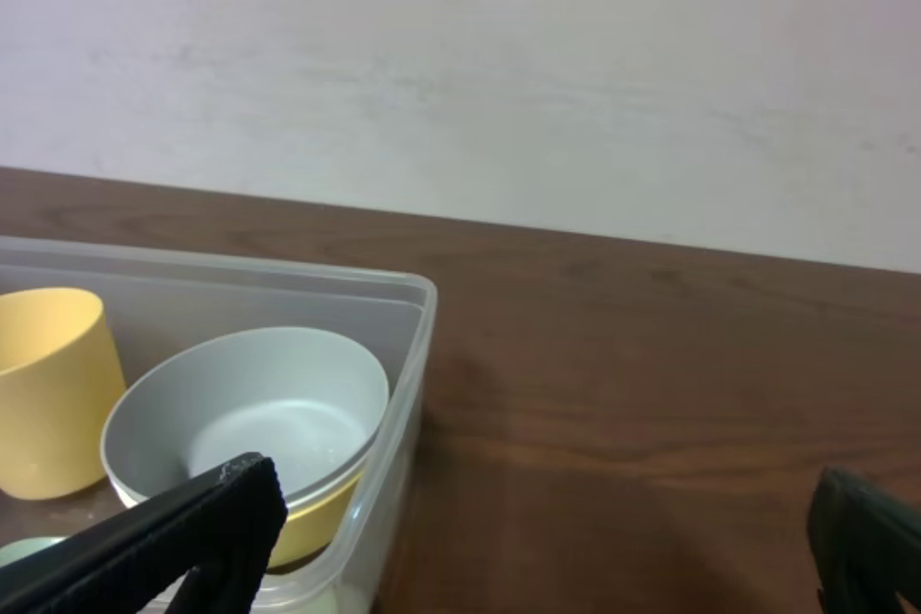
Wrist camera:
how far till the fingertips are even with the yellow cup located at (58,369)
13.1 cm
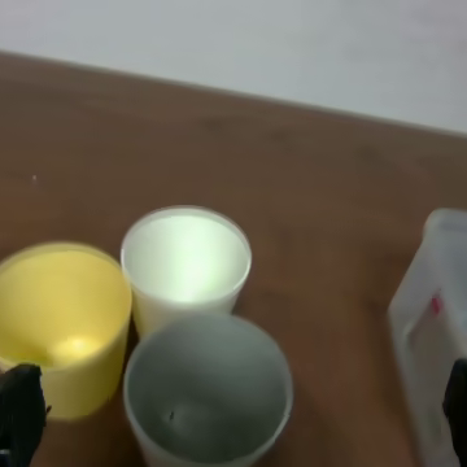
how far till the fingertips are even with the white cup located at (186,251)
18.4 cm
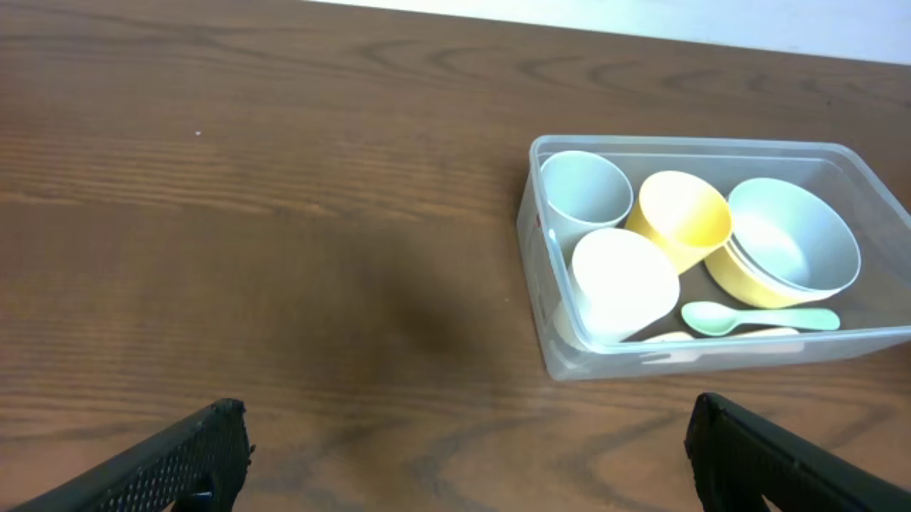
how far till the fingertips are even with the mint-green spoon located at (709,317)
26.7 cm
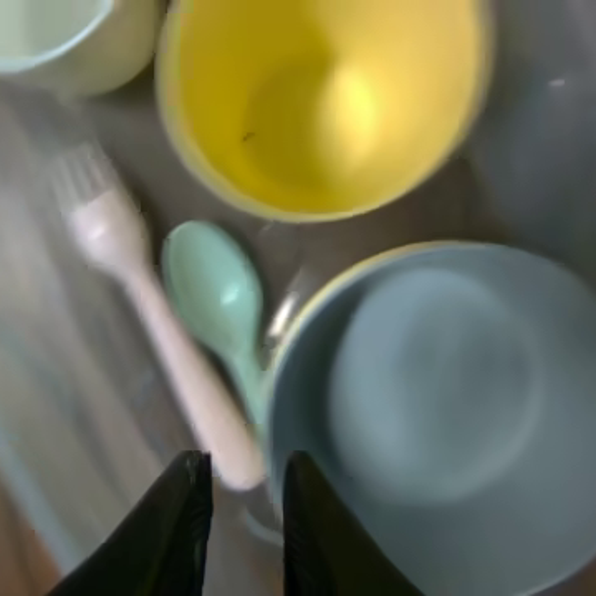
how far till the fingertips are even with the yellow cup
14.4 cm
